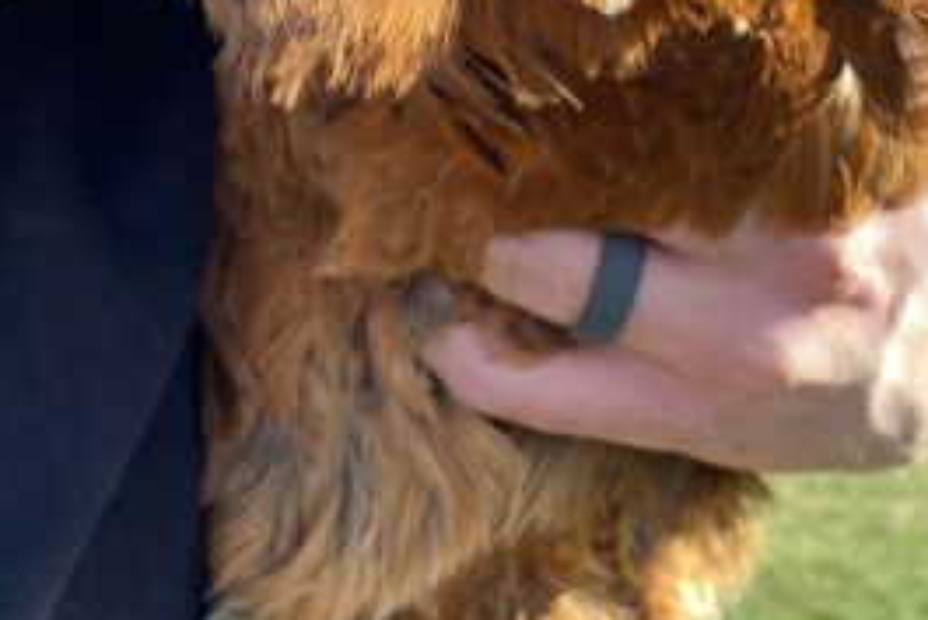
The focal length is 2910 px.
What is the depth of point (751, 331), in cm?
53.6
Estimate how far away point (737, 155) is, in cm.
50.8
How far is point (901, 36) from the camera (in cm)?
50.2
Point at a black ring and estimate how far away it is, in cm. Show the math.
Position in the image: (611, 288)
Endpoints: (590, 345), (632, 236)
Size in pixels = sqrt((632 - 590)**2 + (345 - 236)**2) = 117 px
Physical size ~ 2.1 cm
Distance from the camera = focal length * physical size / size in pixels = 2910 * 2.1 / 117 = 52.2 cm
